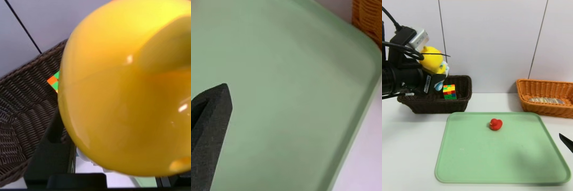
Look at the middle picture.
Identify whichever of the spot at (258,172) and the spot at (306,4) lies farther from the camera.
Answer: spot at (306,4)
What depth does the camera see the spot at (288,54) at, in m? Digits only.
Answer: 0.34
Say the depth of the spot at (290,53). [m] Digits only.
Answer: 0.34
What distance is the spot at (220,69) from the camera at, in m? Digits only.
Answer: 0.31
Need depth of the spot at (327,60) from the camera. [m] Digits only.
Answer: 0.35
